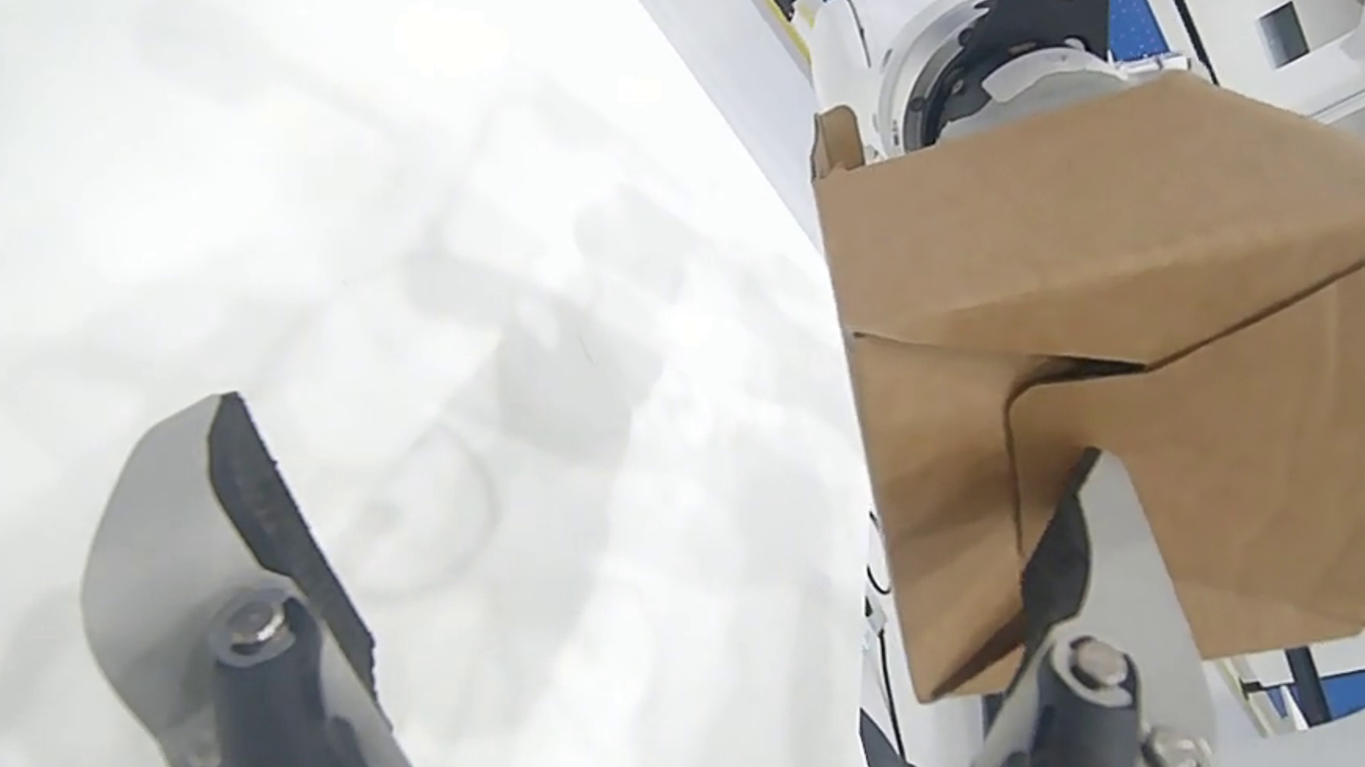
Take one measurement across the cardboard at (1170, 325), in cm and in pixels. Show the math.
Actual size ≈ 10.4 cm
Edge pixels: (1135, 89), (1220, 655)
Size in the image = √((1220 - 1135)² + (655 - 89)²) = 572 px
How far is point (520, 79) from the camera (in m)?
0.44
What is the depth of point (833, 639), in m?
0.51
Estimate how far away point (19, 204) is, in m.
0.22
